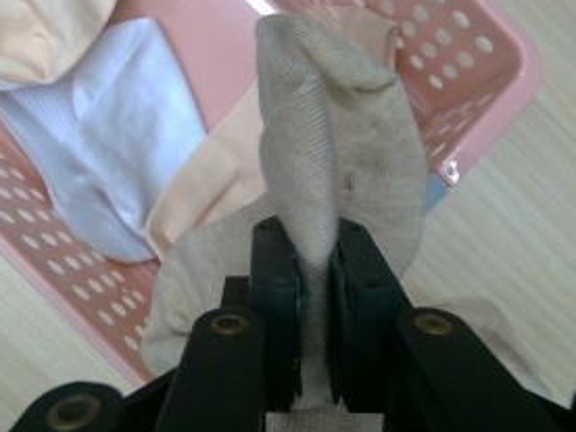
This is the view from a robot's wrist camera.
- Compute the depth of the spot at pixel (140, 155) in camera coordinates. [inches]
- around 9.5 in
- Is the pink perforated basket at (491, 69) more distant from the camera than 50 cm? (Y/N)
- N
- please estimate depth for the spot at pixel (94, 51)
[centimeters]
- around 23.4 cm
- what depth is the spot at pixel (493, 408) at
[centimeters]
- around 5.4 cm
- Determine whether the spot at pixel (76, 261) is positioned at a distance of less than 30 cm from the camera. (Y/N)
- Y
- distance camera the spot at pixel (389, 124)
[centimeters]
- around 13.1 cm
